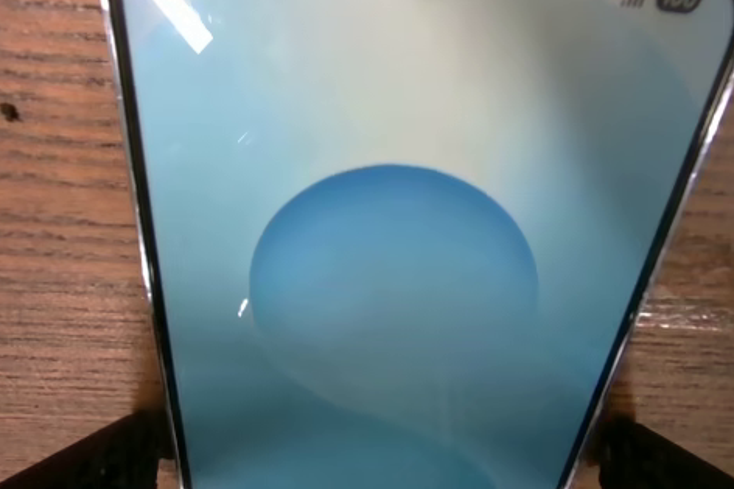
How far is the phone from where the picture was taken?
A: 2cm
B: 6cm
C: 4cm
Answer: B: 6cm
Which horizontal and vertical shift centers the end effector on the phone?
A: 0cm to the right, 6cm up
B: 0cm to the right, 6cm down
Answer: A: 0cm to the right, 6cm up
